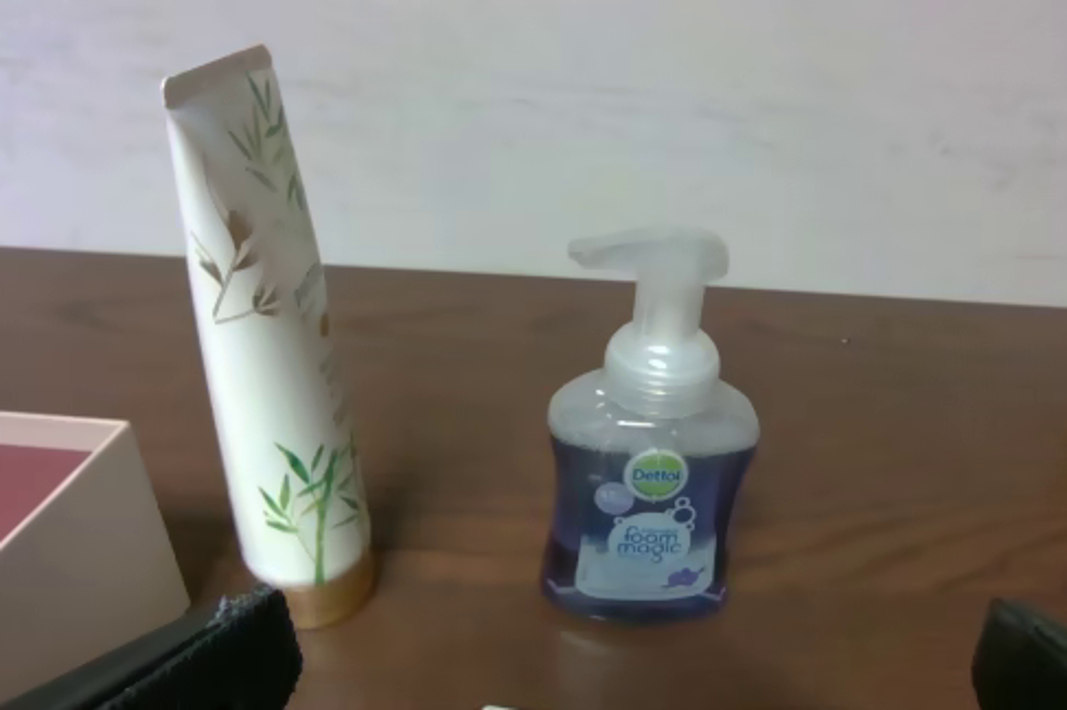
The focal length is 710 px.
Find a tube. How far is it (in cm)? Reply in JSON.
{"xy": [277, 393], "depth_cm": 23.4}
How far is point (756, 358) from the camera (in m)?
0.521
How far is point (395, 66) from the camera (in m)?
0.512
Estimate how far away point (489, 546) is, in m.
0.337
